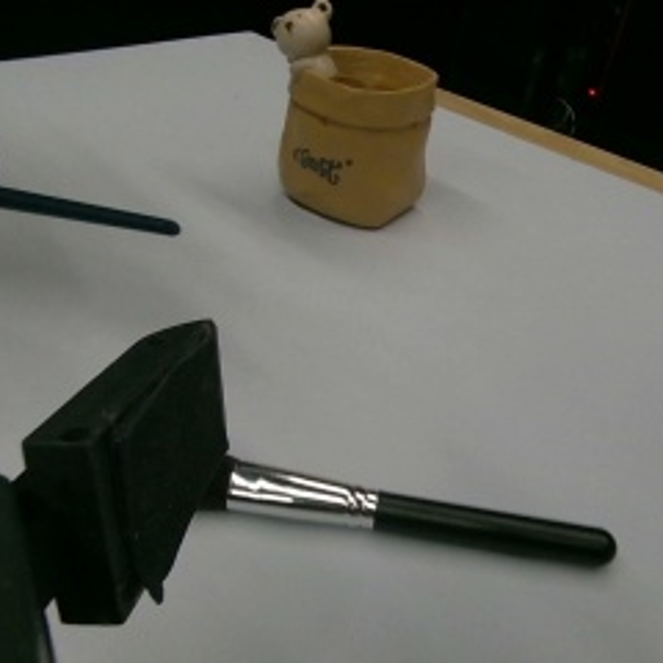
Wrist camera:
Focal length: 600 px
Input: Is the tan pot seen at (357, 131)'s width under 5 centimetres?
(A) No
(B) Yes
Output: A
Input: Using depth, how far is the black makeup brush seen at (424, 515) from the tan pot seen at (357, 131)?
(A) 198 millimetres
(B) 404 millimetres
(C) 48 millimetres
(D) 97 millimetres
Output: A
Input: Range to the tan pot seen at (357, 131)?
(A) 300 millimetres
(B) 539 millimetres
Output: A
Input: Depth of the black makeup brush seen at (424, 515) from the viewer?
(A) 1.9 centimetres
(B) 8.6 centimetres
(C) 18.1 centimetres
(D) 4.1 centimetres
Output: C
